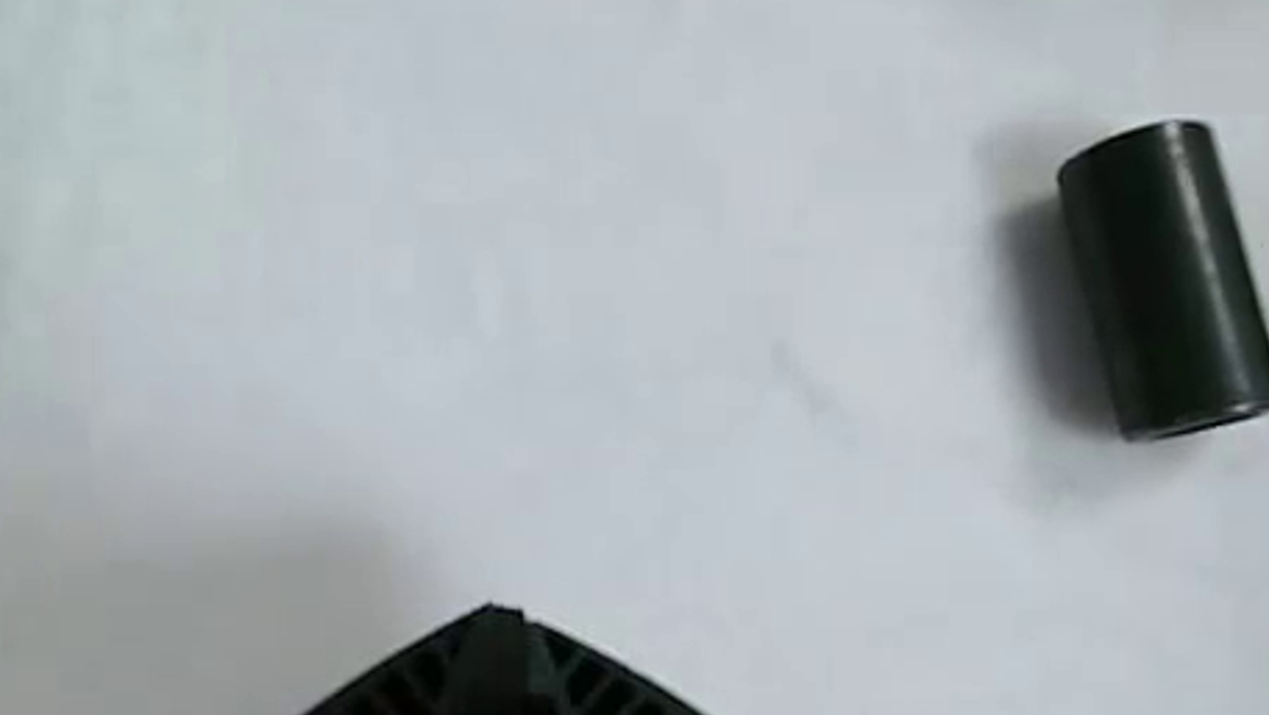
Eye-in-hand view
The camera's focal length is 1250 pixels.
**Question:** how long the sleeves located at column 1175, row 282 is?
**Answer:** 1.4 inches

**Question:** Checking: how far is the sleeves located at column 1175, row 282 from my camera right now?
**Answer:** 5.7 inches

